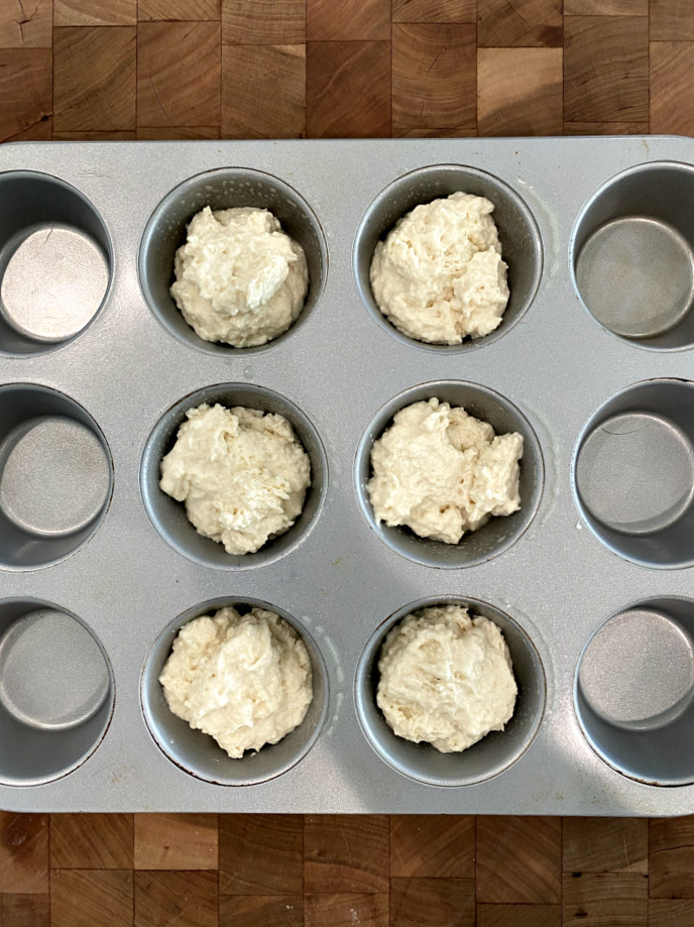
The estimated distance from the muffin cup @ x=480, y=751 to the raw dough @ x=239, y=678 is 9.9 centimeters.
The muffin cup @ x=480, y=751 has a width of 7.2 centimeters.
Edge to edge, the raw dough @ x=239, y=678 spans 5.5 centimeters.
